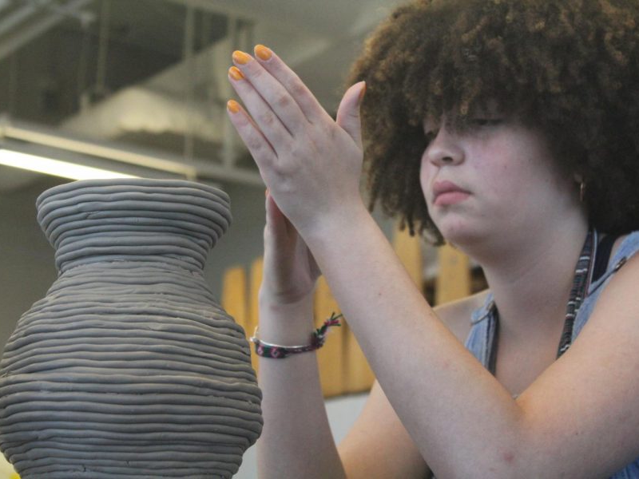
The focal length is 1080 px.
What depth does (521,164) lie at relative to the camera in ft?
3.69

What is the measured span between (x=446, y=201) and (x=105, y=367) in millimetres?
510

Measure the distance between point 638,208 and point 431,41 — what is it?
1.03 ft

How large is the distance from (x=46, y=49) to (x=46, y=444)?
507 centimetres

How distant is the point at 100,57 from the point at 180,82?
438 mm

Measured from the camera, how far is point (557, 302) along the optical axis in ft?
3.91

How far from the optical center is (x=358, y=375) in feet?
12.3

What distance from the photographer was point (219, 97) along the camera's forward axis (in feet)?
18.5

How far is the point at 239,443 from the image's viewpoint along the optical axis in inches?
29.6

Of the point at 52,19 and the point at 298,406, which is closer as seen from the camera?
the point at 298,406

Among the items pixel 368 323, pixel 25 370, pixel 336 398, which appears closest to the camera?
pixel 25 370

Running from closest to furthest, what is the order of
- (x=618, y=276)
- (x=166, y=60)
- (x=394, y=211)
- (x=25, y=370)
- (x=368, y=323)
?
1. (x=25, y=370)
2. (x=368, y=323)
3. (x=618, y=276)
4. (x=394, y=211)
5. (x=166, y=60)

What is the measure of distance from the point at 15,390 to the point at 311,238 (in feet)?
0.87

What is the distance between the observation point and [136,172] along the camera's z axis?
194 inches

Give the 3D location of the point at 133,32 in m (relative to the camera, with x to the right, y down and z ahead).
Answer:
(-0.98, -1.09, 5.65)

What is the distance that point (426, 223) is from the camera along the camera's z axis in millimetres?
1440

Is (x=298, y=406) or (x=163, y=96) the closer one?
(x=298, y=406)

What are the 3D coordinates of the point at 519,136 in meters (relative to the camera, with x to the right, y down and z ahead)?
(0.21, -0.11, 1.14)

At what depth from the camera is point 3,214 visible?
1.15 m

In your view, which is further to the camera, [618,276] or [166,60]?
[166,60]

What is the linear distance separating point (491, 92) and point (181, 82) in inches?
186

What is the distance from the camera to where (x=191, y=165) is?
5.10m

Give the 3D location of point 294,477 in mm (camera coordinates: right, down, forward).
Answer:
(-26, 247, 1113)
